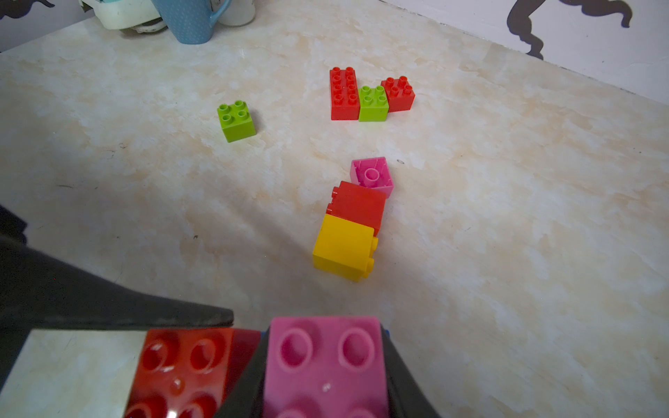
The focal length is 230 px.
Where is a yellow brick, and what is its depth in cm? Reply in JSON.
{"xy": [342, 246], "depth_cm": 16.8}
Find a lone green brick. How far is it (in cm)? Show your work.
Pixel: (236, 121)
Opposite edges: (221, 125), (250, 116)
Size in the image = √((250 − 221)² + (125 − 116)²) = 30 px
Actual size ≈ 3.1 cm
Depth = focal length × actual size ÷ size in the image = 230 × 3.1 ÷ 30 = 23.8 cm
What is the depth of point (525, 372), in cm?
16.0
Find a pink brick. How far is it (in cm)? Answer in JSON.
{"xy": [326, 364], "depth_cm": 6.5}
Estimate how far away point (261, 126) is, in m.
0.267
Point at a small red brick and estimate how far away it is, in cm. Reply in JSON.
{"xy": [398, 94], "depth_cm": 27.0}
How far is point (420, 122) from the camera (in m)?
0.275
